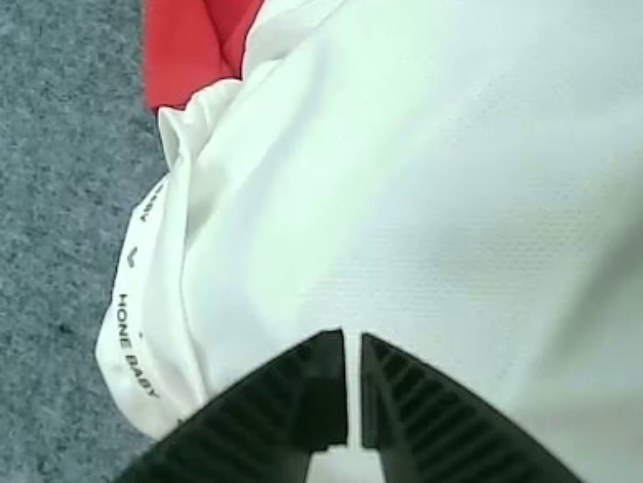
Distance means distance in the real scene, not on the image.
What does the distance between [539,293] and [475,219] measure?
0.019m

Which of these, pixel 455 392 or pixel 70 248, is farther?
pixel 70 248

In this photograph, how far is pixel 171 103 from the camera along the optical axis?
0.762ft

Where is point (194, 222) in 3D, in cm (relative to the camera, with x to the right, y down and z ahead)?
(-3.0, -0.5, 18.0)

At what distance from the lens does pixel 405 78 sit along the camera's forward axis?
6.29 inches

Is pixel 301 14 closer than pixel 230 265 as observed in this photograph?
No

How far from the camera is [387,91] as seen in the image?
161 millimetres

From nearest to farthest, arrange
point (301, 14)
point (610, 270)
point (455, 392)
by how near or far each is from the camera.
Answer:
point (455, 392) < point (610, 270) < point (301, 14)

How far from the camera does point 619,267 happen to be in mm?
140

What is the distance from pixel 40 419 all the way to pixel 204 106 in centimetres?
15.0

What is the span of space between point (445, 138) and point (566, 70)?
2.8 centimetres

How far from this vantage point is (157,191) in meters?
0.198

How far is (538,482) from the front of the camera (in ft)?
0.294

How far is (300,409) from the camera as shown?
10.9 cm

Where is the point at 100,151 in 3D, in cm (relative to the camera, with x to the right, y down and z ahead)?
(-7.5, -3.1, 26.3)

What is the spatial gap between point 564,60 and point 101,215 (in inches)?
6.91

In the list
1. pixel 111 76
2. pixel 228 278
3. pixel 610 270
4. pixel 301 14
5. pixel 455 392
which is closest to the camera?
pixel 455 392

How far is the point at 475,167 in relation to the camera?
147mm

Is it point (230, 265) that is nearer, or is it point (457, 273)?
point (457, 273)

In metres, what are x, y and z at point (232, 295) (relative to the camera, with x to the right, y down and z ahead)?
(-0.019, 0.012, 0.165)

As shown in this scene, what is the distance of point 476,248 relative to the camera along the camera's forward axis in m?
0.145

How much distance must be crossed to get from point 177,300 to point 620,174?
10.0 centimetres
